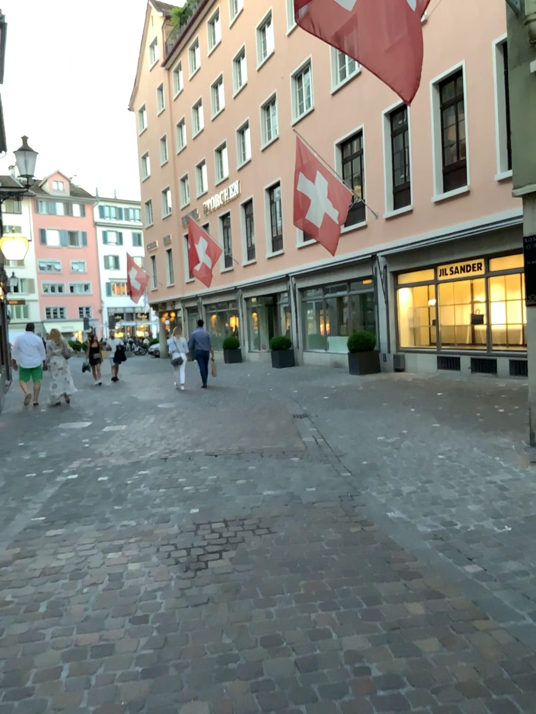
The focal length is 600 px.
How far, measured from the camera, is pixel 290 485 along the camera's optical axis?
4.95 metres

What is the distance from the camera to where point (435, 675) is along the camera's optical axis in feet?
7.27

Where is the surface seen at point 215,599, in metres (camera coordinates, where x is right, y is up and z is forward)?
(-0.25, -1.21, 2.90)

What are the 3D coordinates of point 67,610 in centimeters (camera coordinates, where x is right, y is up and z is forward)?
(-96, -126, 289)

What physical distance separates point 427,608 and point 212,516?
186 centimetres

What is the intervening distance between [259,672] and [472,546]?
5.58ft

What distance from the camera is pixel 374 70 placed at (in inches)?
187

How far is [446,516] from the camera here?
4.02 meters

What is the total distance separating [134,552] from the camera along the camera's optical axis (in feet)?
11.8

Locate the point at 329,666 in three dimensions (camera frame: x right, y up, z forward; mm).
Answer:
(239, -1214, 2291)

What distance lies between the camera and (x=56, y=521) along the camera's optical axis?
428 cm

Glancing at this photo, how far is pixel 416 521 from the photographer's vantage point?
3945mm

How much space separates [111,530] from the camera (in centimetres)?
402

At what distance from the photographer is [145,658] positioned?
2.42 meters

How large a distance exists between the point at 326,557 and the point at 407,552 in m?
0.47
